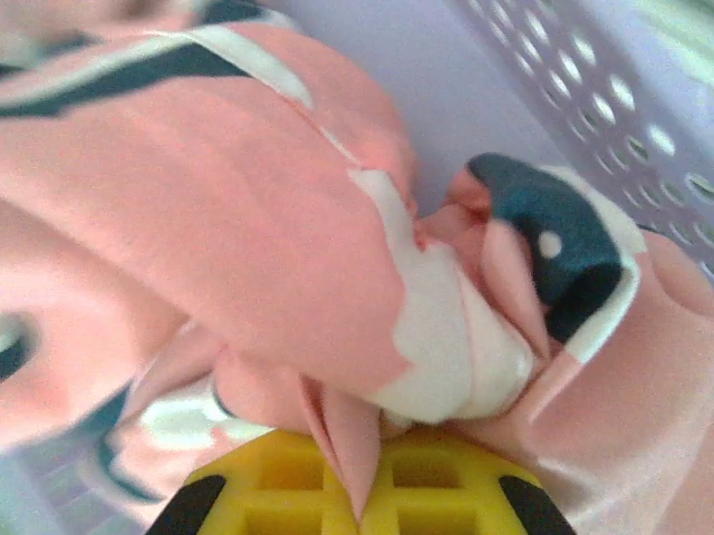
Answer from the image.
Report the depth value at pixel (310, 318). No need to be exact. Answer in a sentence.
The camera is separated from pixel (310, 318) by 64mm.
What distance is pixel (311, 22) from the camera at? No need to be exact. Answer in a sentence.
Pixel (311, 22) has a depth from the camera of 192mm.
Find the real distance, not the image one, between pixel (465, 467) and pixel (310, 318). No need to be exact. Answer in a sentence.
Pixel (465, 467) and pixel (310, 318) sit about 33mm from each other.
